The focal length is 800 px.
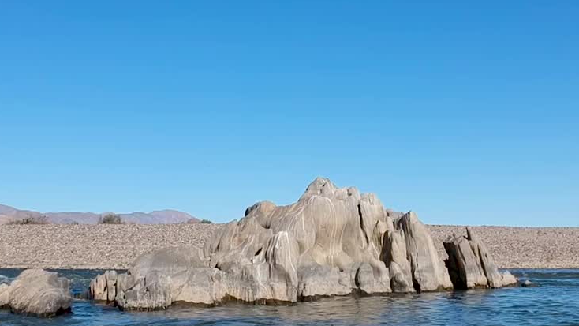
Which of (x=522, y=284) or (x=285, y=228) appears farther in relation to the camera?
(x=522, y=284)

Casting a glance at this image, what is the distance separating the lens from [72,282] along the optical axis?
3561cm

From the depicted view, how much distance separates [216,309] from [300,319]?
3.94 meters

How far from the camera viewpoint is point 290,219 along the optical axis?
1236 inches

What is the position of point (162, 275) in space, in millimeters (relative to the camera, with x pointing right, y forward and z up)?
(-4333, 27433, -3833)

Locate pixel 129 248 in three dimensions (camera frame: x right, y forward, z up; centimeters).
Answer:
(-1040, 5210, -555)

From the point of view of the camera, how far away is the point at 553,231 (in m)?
64.7

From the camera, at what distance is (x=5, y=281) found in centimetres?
3490

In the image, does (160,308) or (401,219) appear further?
(401,219)

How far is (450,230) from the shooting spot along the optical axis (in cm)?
6412

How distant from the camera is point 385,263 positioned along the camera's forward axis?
33.8 metres

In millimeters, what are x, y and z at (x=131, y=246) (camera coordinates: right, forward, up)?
(-10366, 52447, -5484)

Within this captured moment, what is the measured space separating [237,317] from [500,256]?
33.5 meters

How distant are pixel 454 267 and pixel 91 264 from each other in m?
22.5

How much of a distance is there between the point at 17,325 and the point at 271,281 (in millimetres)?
9574

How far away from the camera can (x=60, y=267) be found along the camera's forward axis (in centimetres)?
4628

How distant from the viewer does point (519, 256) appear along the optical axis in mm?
54236

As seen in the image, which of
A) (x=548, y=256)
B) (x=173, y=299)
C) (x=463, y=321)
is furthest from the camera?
(x=548, y=256)

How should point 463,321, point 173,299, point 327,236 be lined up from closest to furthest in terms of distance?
point 463,321 → point 173,299 → point 327,236

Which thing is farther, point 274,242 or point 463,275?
point 463,275

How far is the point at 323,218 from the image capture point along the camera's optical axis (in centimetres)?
3201

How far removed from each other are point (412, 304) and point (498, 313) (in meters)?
3.56

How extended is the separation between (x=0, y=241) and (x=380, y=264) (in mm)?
29828
